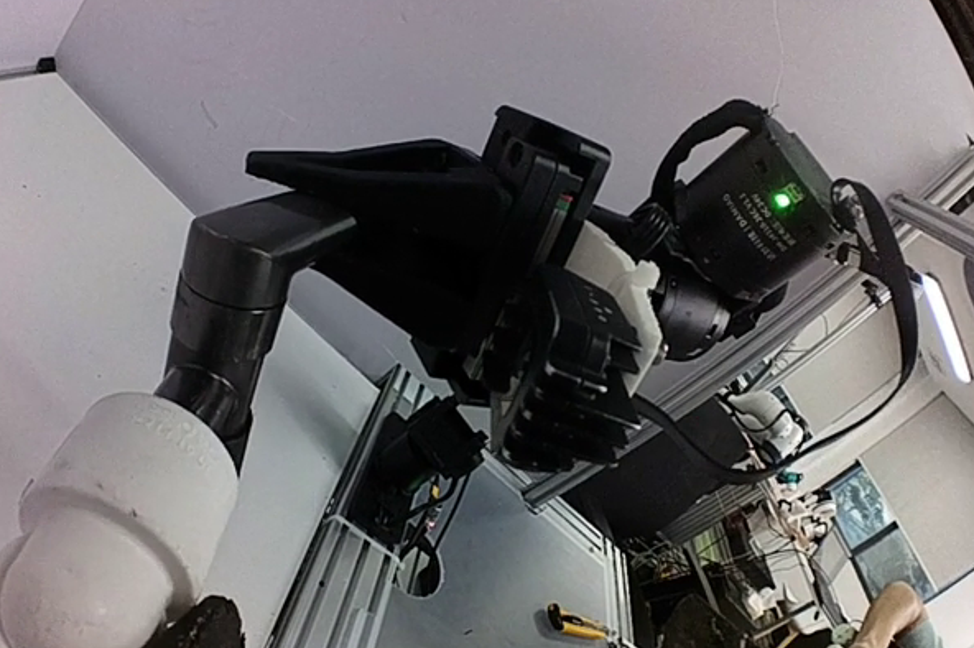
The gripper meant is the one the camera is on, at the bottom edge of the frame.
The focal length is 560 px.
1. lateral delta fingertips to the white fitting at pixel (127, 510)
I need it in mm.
51 millimeters to the left, more or less.
